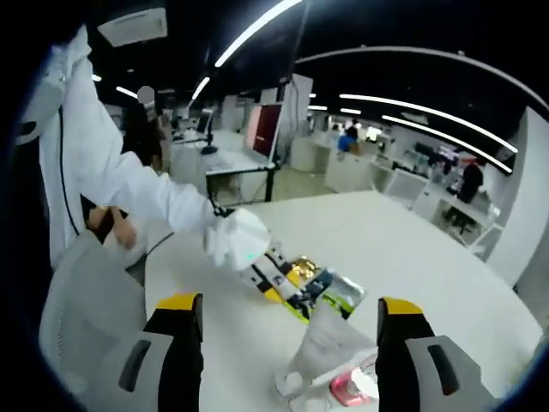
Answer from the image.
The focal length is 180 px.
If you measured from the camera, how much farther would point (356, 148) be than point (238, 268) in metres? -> 2.44m
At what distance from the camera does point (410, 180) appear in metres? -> 1.42m
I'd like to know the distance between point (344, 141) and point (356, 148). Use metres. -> 0.25m
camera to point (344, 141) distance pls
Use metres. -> 2.77m
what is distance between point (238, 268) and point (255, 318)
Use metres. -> 0.13m
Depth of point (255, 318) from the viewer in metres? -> 0.28m
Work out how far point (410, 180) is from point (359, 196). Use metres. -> 0.95m
